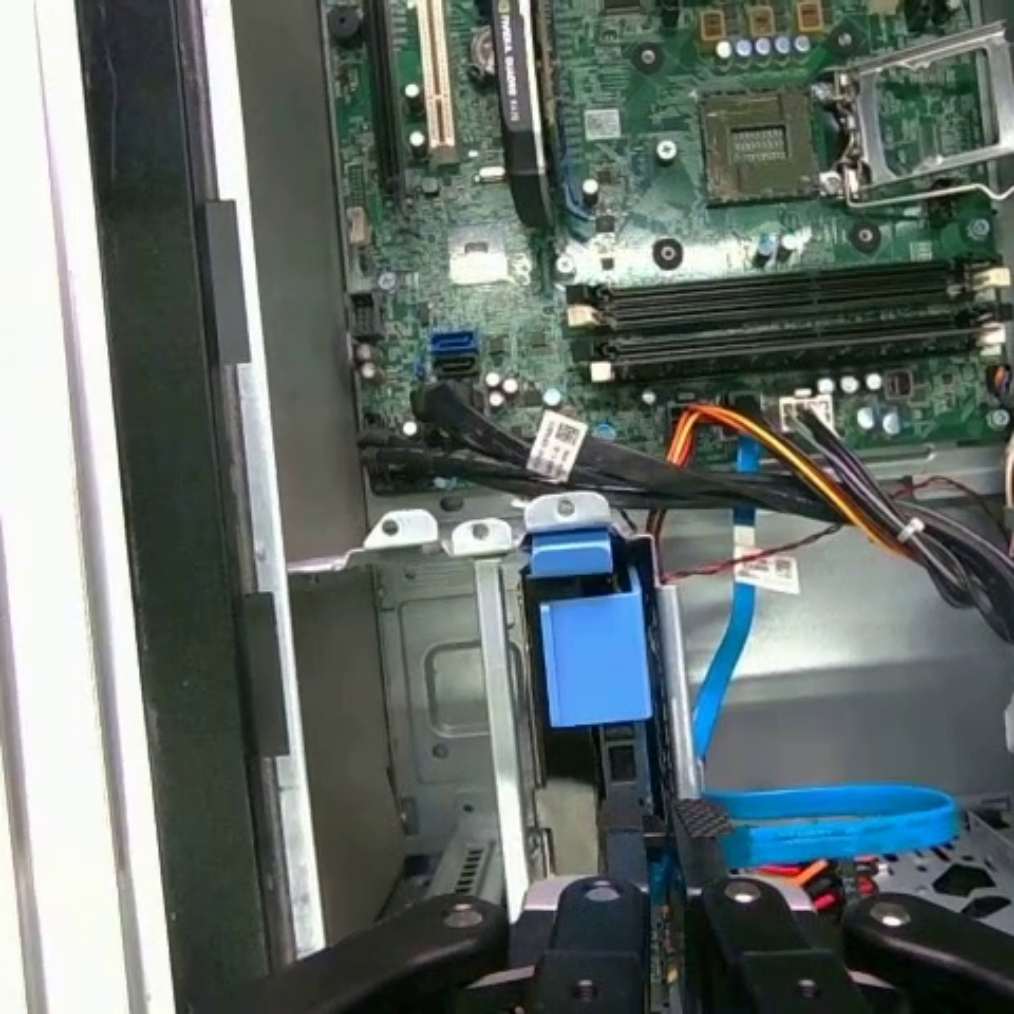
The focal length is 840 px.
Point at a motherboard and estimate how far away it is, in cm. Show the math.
Location: (605, 227)
Edge pixels: (343, 226), (993, 226)
Size in pixels = 993 − 343 = 650 px
Physical size ≈ 24.5 cm
Depth = focal length × physical size / size in pixels = 840 × 24.5 / 650 = 31.7 cm
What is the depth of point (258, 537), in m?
0.162
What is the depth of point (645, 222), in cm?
31.6
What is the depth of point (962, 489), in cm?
31.8
